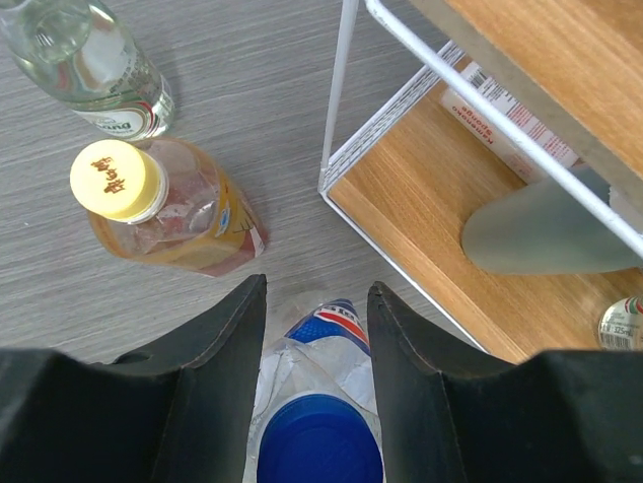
1. Which is the more faraway one, the point at column 327, row 238 or the point at column 156, row 195?
point at column 327, row 238
2. the point at column 316, row 467 or the point at column 563, row 254 nearer to camera
point at column 316, row 467
3. Which has the lower depth value, the point at column 55, row 21 or the point at column 12, row 261?
point at column 55, row 21
4. What's the z-distance of the point at column 597, row 83 from the camera in m? Digits only.
0.088
5. For the log: distance between the point at column 327, row 238 and the point at column 597, row 83 in m? Digits only.
0.253
